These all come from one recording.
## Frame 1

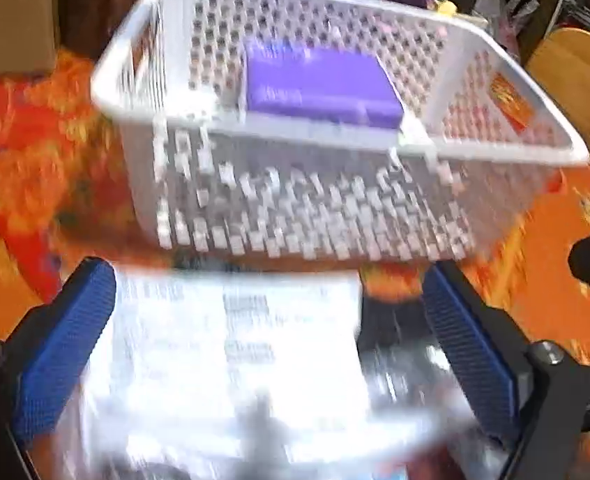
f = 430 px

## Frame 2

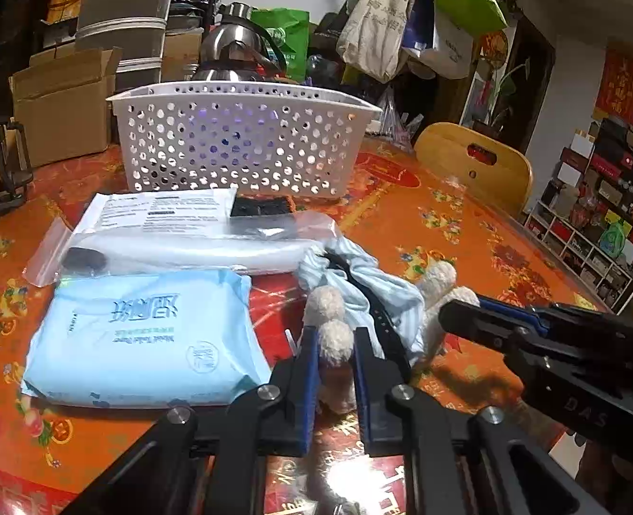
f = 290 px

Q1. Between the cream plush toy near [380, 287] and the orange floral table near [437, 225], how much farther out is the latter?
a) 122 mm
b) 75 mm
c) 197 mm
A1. c) 197 mm

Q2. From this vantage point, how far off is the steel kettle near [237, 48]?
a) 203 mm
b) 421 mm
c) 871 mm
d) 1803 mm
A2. b) 421 mm

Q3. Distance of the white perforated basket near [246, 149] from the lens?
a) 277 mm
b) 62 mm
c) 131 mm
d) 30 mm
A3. a) 277 mm

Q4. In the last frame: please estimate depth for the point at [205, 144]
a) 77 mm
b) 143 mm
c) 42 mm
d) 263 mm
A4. d) 263 mm

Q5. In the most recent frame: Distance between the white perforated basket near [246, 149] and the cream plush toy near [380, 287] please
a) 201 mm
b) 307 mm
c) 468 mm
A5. a) 201 mm

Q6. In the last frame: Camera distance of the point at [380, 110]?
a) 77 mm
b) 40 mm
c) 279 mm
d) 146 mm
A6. c) 279 mm

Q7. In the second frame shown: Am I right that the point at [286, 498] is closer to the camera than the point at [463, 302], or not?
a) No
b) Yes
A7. b) Yes

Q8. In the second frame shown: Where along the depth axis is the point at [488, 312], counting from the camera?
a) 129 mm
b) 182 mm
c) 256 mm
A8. a) 129 mm

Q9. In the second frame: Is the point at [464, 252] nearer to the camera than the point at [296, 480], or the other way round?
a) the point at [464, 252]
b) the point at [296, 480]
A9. b) the point at [296, 480]

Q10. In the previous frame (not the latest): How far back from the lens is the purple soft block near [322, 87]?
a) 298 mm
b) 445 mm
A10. a) 298 mm

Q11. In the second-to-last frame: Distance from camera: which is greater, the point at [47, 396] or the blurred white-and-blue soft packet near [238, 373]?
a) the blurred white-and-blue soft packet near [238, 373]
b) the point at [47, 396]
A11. a) the blurred white-and-blue soft packet near [238, 373]

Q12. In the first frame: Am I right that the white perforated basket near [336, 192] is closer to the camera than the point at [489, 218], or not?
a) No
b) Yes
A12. b) Yes

